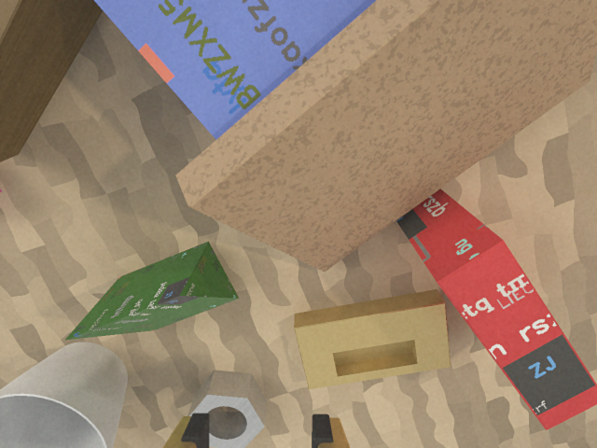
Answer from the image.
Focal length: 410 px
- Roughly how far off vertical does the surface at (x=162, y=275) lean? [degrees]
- 0 deg.
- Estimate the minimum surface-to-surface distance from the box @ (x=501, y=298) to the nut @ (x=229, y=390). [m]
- 0.122 m.
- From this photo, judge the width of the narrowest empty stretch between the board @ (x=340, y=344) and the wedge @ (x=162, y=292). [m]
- 0.032 m.
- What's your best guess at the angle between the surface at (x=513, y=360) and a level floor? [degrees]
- 0 deg.
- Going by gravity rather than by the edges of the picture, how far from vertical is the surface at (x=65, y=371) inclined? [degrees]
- 12 deg.
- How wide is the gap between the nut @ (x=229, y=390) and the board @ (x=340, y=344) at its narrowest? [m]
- 0.031 m.
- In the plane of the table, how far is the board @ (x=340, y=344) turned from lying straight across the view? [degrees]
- 11 deg.
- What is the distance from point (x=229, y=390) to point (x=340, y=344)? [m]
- 0.068 m.
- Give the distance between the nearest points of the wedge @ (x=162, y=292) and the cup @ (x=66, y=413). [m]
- 0.028 m.
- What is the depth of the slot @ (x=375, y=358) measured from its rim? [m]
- 0.010 m.
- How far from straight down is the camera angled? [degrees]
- 20 deg.
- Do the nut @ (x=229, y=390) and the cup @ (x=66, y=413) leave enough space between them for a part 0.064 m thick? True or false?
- False.
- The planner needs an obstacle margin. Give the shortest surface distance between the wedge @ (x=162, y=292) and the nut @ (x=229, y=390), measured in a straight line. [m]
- 0.038 m.
